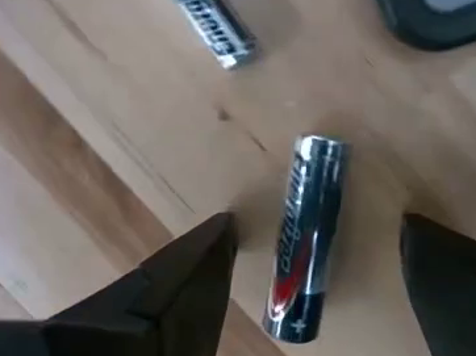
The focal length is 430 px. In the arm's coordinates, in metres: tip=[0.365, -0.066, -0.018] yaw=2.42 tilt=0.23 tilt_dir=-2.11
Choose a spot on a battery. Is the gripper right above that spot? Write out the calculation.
Battery: pixel (320, 158)
Spot straight below the gripper: (322, 234)
Gap right in the image ~ -0.001 m
Gap up in the image ~ 0.022 m
Image right, in the arm's axes = (cos(yaw), sin(yaw)) = (cos(2.42), sin(2.42)) = (-0.751, 0.661)
Image up, in the arm's axes = (-sin(yaw), cos(yaw)) = (-0.661, -0.751)
Move = gap right * image right + gap up * image up = -0.001 * (-0.751, 0.661) + 0.022 * (-0.661, -0.751) = (-0.014, -0.017) m
Target = tip + move = (0.365, -0.066) + (-0.014, -0.017) = (0.351, -0.083) m
Distance to move = sqrt((-0.014)**2 + (-0.017)**2) = 0.022 m
Lined up (within 0.02 m)? 0.022 >= 0.02, so no
